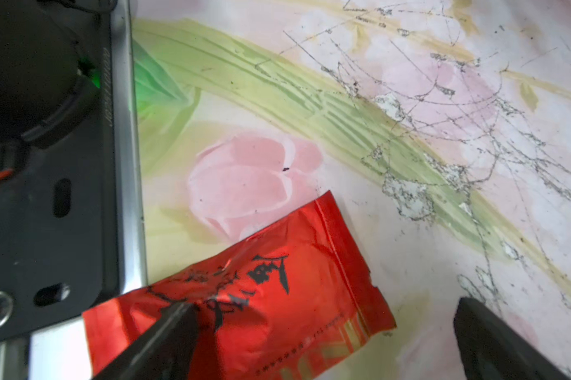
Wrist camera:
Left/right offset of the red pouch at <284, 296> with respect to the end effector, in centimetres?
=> Left 1.5 cm
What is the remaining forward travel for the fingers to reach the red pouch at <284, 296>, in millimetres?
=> 8 mm
